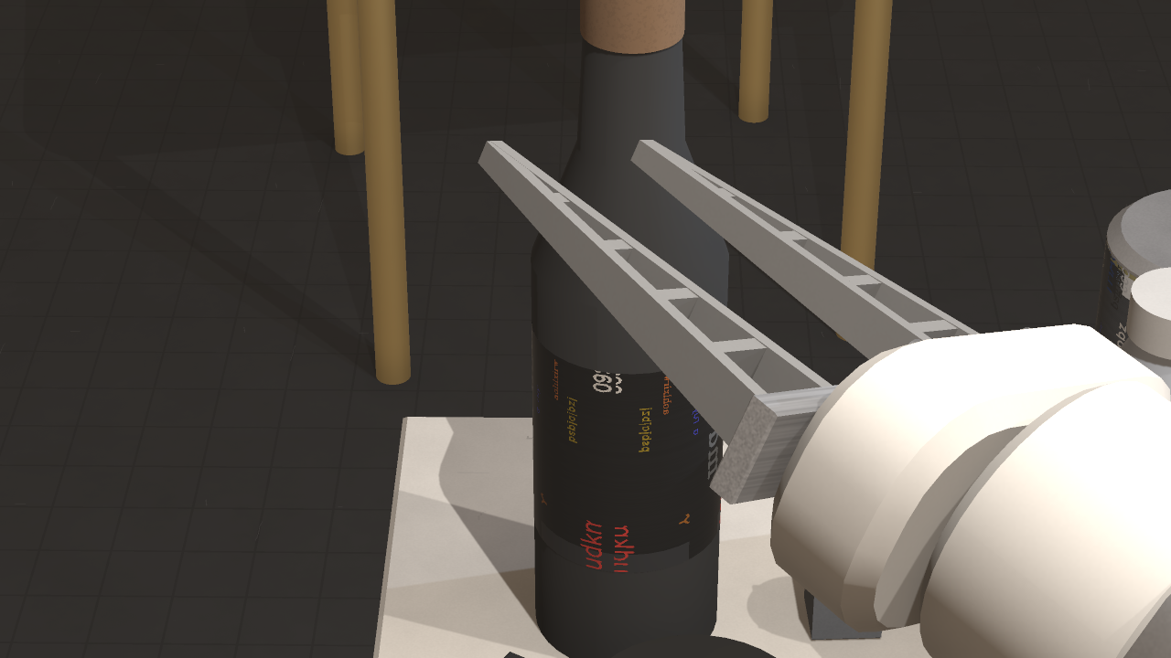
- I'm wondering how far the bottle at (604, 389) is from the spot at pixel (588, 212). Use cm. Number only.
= 31.5
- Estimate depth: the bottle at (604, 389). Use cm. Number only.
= 80.3
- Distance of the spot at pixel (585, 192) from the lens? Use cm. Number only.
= 78.4
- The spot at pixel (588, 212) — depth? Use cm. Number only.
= 49.1
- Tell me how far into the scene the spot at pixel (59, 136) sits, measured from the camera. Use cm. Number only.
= 249.4
